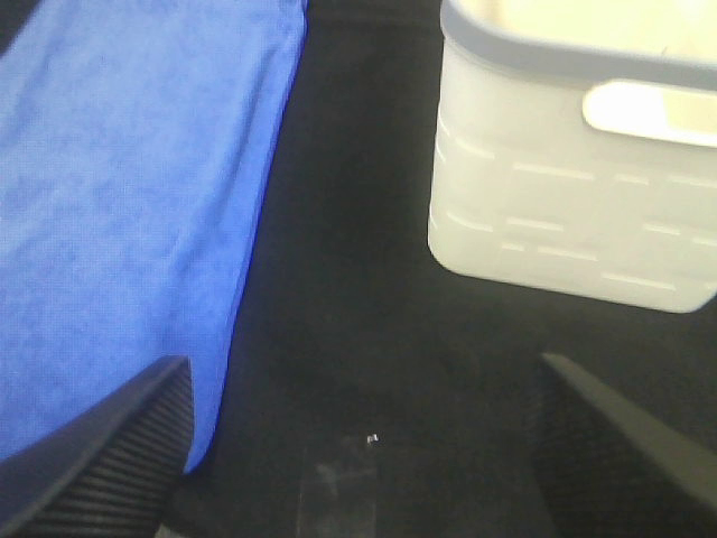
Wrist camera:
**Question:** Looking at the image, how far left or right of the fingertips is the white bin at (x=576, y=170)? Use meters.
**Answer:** 0.134 m to the right

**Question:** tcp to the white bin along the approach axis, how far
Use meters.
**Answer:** 0.226 m

